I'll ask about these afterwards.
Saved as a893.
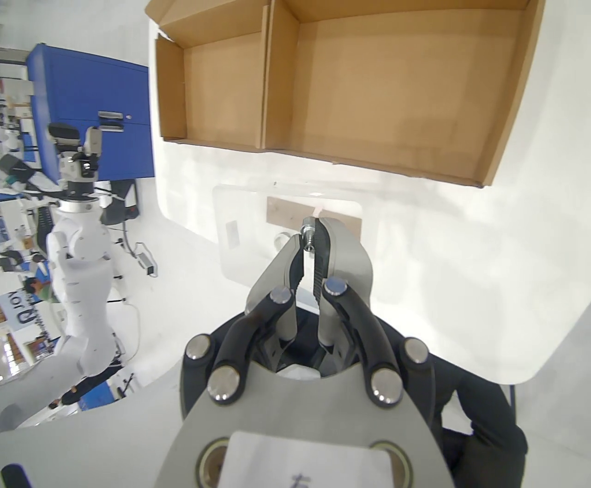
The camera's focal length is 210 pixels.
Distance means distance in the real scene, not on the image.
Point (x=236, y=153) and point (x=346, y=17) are 32.7 cm apart.
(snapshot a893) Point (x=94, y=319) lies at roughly 48.6 cm from the camera.
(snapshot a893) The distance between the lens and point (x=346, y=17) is 31.4 cm.
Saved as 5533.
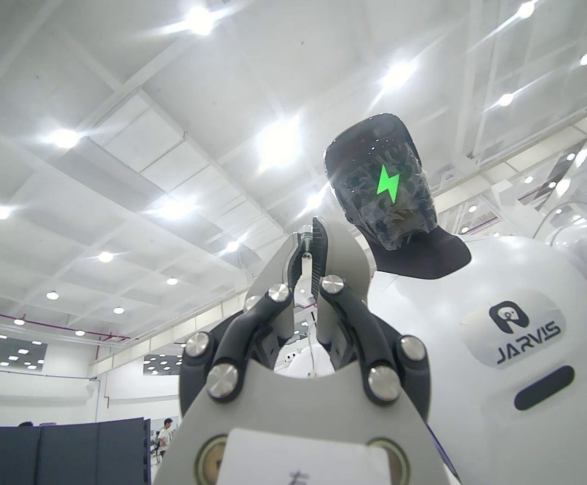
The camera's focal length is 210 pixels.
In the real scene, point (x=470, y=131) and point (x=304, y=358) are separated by 411.4 cm, point to point.
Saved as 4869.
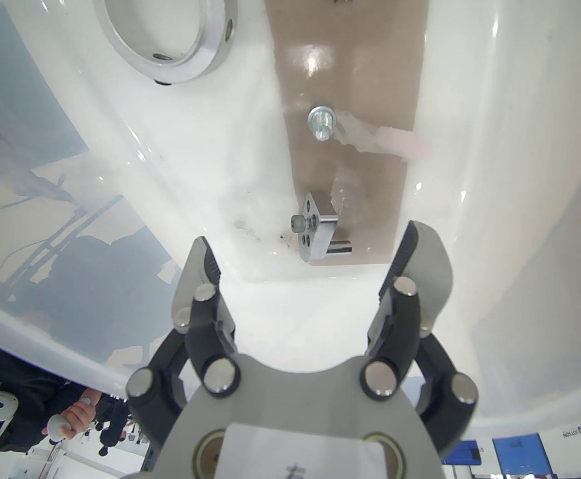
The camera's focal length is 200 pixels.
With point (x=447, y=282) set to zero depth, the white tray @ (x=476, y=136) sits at 2.5 cm.
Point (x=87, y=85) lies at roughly 9.3 cm from the camera.
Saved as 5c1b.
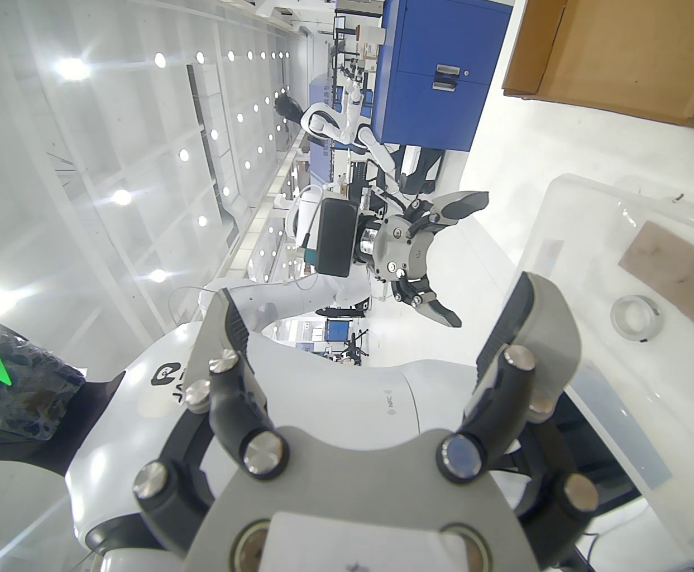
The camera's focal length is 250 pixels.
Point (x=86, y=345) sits 302.3 cm from the camera.
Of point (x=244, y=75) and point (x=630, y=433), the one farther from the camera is point (x=244, y=75).
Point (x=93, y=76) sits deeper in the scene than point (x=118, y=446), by 232.1 cm.
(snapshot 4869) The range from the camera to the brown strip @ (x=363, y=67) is 8.8 cm.
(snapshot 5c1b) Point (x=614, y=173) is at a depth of 26.5 cm.
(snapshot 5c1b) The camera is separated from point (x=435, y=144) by 114.8 cm.
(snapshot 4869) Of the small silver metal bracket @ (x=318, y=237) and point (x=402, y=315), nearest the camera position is point (x=402, y=315).
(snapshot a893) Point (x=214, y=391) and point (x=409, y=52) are 39.9 cm apart.
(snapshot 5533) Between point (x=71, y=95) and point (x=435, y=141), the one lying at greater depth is point (x=435, y=141).
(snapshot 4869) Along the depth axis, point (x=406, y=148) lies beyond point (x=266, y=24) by 3.1 cm.
